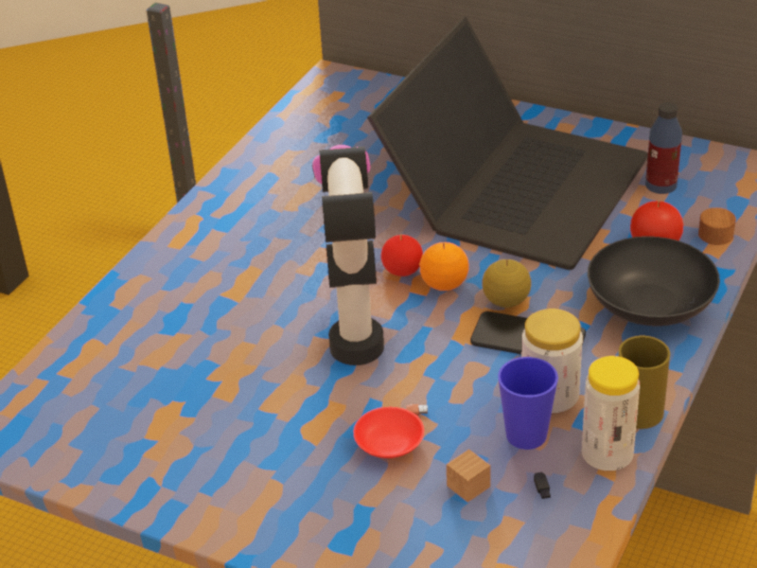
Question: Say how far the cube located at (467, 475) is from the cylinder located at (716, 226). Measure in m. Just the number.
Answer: 0.67

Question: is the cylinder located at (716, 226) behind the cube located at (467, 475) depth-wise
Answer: Yes.

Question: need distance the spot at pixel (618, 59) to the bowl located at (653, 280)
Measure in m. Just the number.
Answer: 0.50

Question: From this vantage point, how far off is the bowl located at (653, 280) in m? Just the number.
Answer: 2.20

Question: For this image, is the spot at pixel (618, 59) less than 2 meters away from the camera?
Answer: No.

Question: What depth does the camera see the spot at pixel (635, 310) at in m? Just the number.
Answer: 2.15

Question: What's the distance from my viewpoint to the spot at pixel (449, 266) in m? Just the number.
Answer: 2.17

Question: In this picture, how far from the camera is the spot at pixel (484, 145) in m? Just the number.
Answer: 2.46

